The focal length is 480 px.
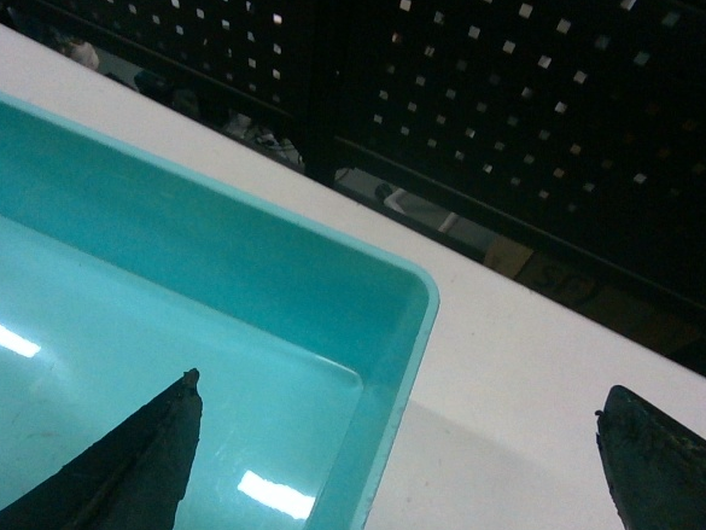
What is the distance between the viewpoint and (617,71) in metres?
0.45

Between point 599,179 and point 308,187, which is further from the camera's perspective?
point 599,179

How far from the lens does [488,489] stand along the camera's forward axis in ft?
0.76

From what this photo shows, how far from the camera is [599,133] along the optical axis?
49.5 centimetres

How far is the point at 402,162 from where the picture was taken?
64.4 centimetres

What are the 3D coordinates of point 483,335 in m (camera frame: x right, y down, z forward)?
(0.075, 0.041, 0.277)

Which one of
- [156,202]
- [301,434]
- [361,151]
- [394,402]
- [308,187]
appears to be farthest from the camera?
[361,151]

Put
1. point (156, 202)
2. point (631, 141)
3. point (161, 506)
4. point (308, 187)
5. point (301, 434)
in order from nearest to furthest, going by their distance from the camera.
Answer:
point (161, 506)
point (156, 202)
point (301, 434)
point (308, 187)
point (631, 141)

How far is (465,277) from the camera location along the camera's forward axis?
0.29 meters

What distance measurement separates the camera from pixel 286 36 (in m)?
0.57

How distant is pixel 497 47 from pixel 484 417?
37.7cm

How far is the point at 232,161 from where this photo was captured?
32.1 cm

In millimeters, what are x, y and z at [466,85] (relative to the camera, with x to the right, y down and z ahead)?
(121, -192, 523)

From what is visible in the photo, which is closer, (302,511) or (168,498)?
(168,498)

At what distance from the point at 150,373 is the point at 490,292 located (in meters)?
0.20

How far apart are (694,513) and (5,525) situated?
99mm

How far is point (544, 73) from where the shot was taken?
476 millimetres

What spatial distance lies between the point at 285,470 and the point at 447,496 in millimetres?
79

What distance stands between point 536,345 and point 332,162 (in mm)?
484

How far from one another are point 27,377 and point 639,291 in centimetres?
65.9

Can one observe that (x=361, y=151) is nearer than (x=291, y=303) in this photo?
No

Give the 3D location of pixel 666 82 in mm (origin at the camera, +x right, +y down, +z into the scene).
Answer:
(279, -162, 432)

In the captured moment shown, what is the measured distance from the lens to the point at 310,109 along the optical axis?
640 mm
